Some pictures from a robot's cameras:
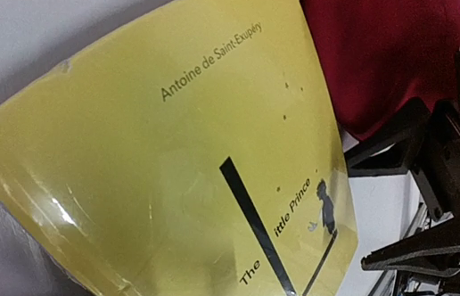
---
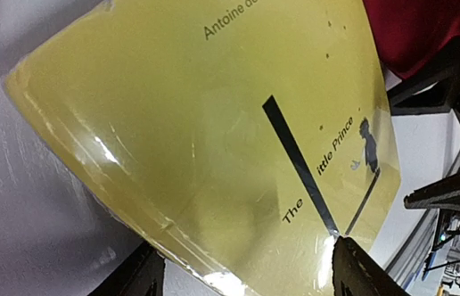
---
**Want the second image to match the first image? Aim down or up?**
Up

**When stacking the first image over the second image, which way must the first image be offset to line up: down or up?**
Up

